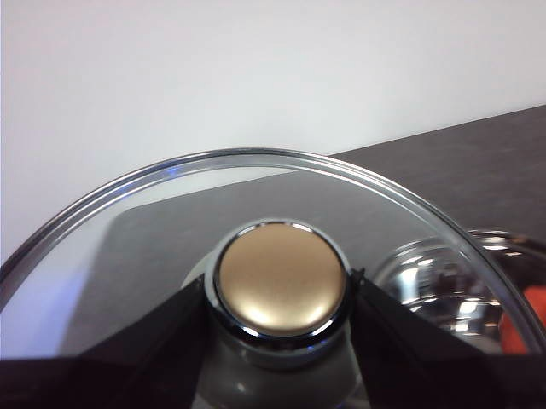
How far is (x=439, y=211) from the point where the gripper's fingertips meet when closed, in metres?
0.096

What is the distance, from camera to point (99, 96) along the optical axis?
737 mm

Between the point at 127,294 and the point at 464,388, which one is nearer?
the point at 464,388

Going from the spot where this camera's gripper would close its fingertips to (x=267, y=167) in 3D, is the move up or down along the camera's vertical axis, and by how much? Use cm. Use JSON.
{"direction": "up", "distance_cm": 4.7}

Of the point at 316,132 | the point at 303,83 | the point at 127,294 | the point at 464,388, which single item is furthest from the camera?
the point at 316,132

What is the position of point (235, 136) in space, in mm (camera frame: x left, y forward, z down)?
(94, 820, -145)

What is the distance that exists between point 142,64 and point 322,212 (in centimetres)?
43.2

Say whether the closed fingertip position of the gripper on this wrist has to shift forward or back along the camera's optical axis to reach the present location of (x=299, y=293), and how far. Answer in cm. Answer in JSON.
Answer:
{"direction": "back", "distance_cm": 3.2}

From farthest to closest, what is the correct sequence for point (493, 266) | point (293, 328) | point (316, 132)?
1. point (316, 132)
2. point (493, 266)
3. point (293, 328)

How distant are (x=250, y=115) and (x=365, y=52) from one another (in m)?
0.254

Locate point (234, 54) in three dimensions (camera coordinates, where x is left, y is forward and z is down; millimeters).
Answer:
(84, 723, -280)

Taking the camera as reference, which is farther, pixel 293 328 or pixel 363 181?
pixel 363 181

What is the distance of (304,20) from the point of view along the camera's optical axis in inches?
27.60

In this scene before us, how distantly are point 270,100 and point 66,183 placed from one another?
474mm

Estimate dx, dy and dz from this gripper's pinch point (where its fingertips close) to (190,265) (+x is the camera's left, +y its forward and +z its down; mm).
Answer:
(161, 571, 83)

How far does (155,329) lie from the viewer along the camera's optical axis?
9.0cm

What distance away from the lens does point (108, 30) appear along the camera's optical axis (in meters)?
0.672

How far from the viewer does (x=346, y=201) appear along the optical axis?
2.479 ft

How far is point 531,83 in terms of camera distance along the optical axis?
0.820 metres

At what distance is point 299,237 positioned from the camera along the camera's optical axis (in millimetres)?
112

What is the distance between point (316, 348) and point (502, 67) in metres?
0.883

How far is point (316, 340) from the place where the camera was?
3.74 inches

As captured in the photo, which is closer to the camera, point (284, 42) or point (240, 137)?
point (284, 42)

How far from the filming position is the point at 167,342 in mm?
88

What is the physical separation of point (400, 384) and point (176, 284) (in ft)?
2.056

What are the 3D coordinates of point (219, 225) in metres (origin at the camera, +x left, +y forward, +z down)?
(0.121, 0.782, 0.041)

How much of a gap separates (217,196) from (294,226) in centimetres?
76.7
